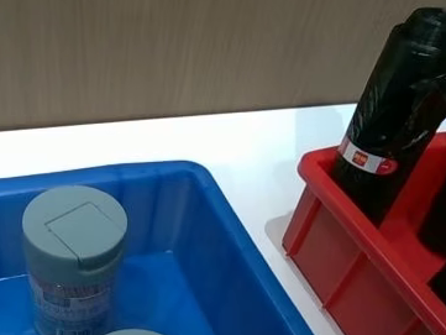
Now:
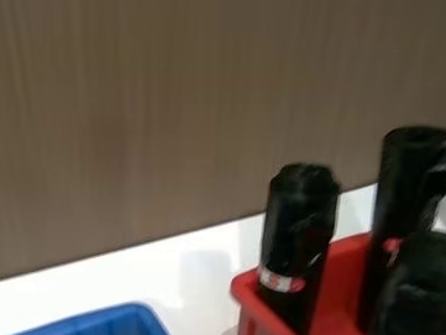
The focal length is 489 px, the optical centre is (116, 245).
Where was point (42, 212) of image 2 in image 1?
[85, 54]
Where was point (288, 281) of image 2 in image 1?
[377, 161]
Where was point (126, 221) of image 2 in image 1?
[175, 85]
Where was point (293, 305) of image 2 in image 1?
[372, 193]
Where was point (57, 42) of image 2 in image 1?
out of view
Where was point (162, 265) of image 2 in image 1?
[207, 141]
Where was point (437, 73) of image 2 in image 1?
out of view
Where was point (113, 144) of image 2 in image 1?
out of view
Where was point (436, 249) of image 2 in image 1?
out of view
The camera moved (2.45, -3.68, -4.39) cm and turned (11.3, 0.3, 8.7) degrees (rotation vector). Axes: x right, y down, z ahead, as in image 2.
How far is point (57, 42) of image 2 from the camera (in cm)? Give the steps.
Match in image 1: out of view, so can't triangulate
Depth ≈ 37.4 cm
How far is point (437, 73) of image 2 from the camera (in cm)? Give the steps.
Match in image 1: out of view, so can't triangulate
Depth ≈ 54.2 cm
